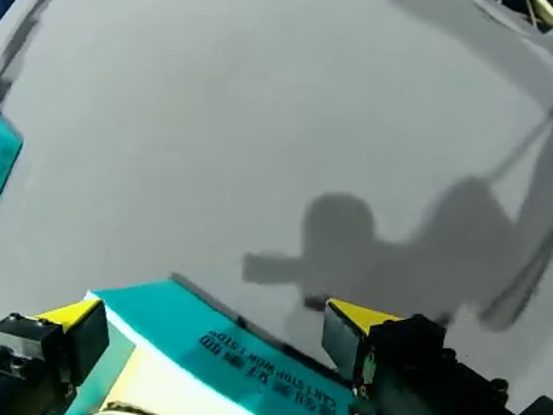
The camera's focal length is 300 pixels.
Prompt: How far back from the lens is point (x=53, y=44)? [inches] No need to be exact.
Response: I'd estimate 17 inches.

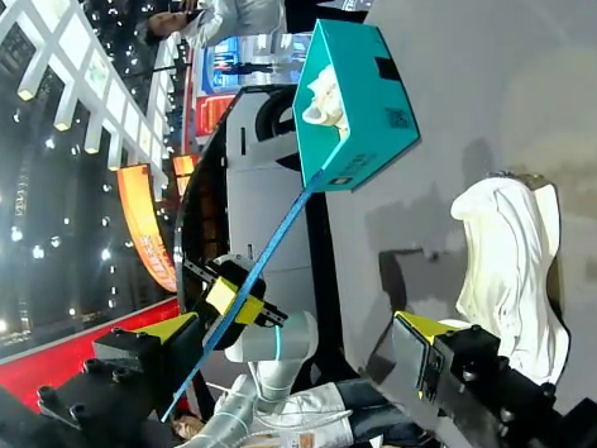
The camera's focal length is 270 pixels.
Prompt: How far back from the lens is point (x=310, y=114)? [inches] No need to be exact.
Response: I'd estimate 27 inches.

